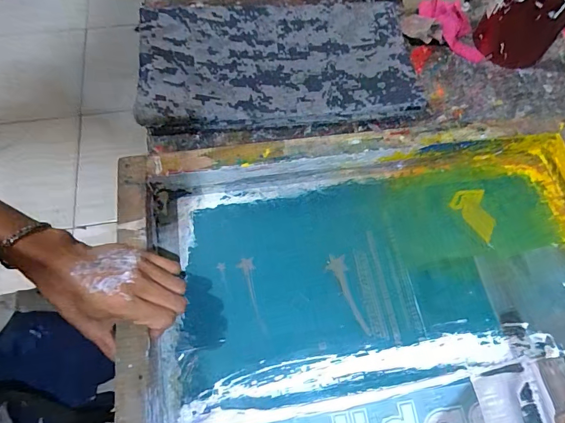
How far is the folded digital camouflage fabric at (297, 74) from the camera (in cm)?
53.8
